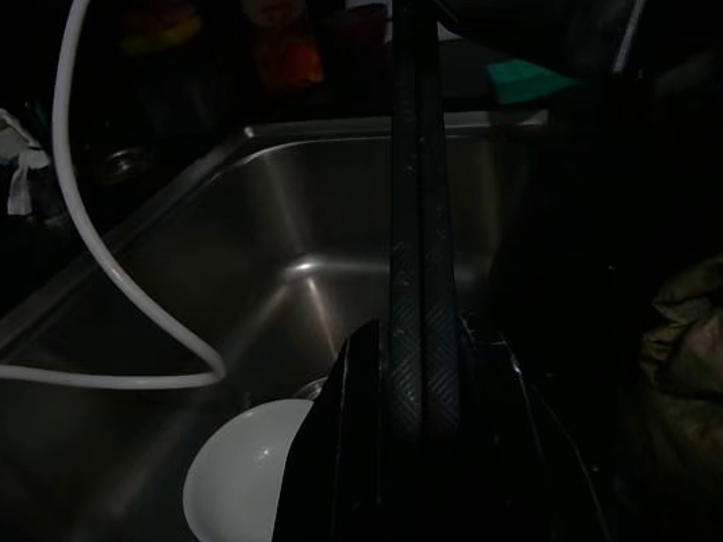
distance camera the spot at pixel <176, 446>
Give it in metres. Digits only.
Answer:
0.52
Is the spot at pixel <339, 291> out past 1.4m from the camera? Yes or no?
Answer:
no
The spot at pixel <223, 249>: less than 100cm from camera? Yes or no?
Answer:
yes
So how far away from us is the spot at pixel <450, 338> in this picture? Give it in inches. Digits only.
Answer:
3
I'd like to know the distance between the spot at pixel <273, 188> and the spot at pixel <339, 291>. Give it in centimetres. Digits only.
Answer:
15
